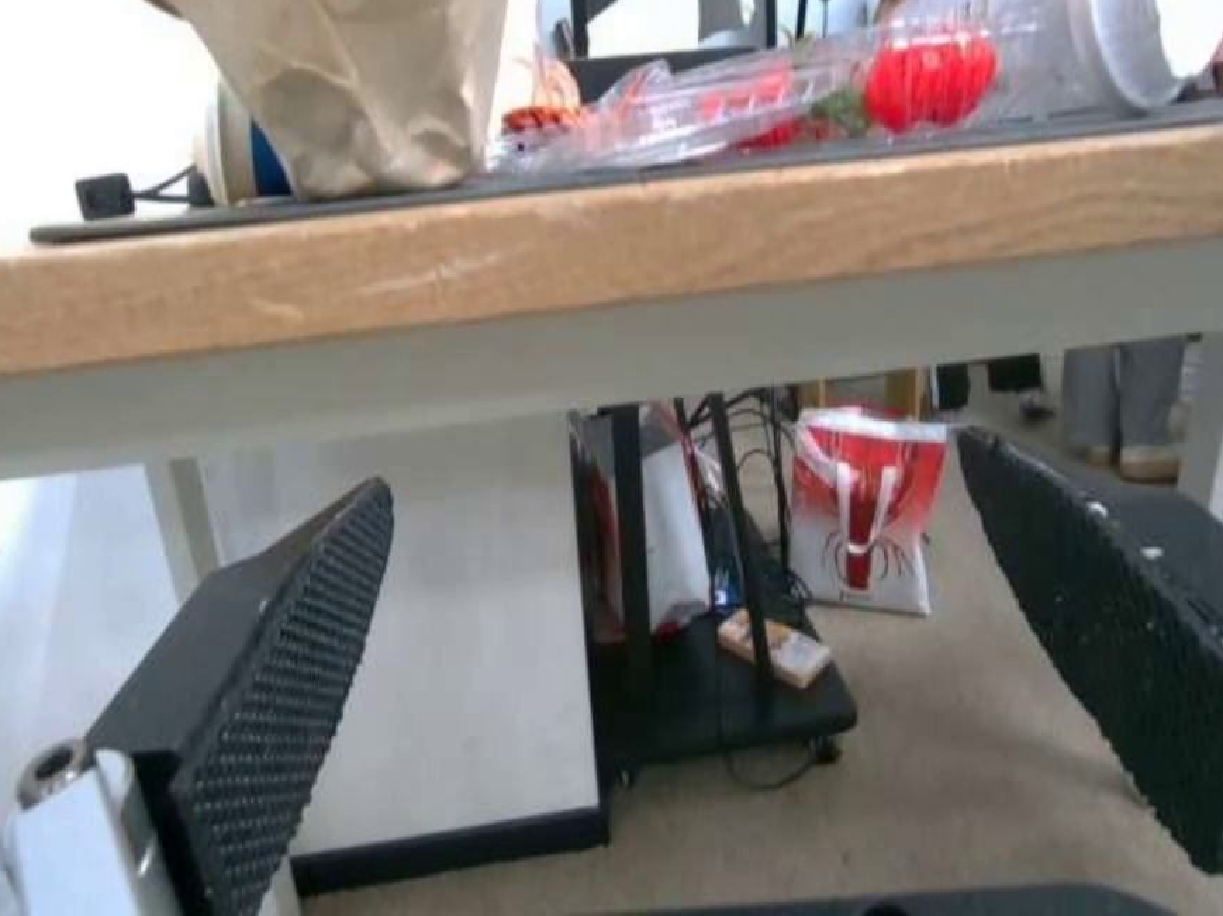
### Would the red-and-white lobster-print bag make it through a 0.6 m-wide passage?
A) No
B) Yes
B

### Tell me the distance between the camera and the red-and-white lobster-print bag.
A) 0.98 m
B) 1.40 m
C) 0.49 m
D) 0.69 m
B

